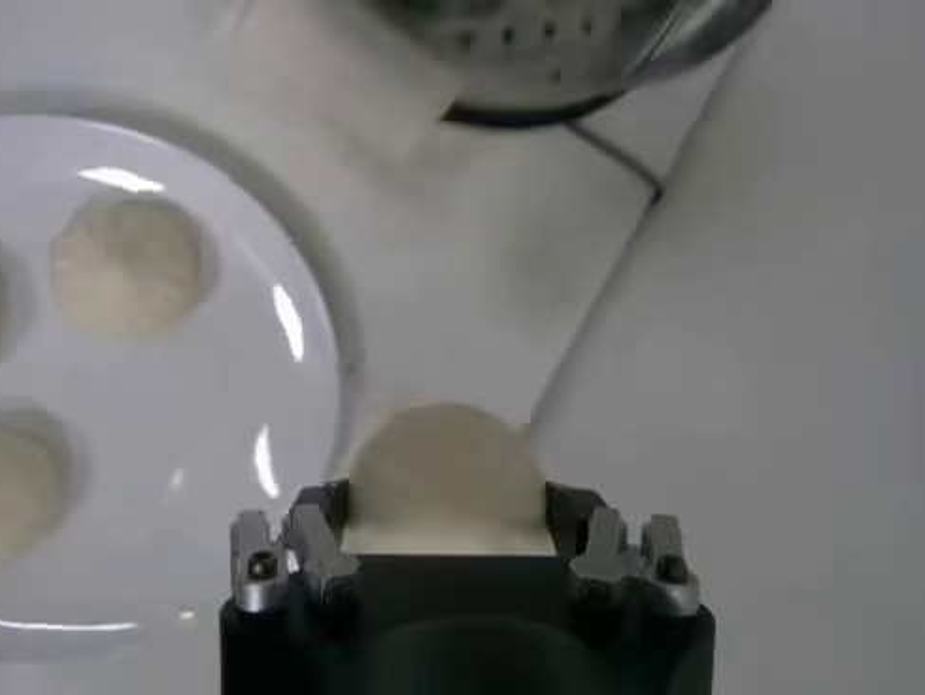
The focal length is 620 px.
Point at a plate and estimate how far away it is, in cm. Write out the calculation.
Pixel: (193, 416)
Endpoints: (73, 119), (73, 654)
Apparent size = 654 - 119 = 535 px
Actual size: about 34.3 cm
Depth = focal length * actual size / apparent size = 620 * 34.3 / 535 = 39.7 cm
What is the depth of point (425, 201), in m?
0.48
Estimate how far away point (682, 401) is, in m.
0.48
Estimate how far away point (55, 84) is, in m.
0.38
